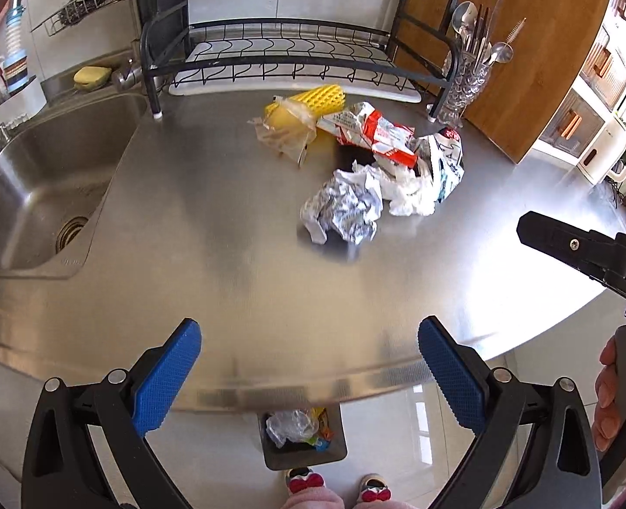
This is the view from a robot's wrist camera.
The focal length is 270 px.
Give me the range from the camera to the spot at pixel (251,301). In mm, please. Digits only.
186
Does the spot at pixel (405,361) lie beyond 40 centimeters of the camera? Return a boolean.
False
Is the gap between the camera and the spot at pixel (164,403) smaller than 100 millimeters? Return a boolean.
True
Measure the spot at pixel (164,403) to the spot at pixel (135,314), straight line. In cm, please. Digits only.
12.7
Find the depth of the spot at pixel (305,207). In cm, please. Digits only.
20.5
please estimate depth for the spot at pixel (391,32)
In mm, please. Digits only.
376
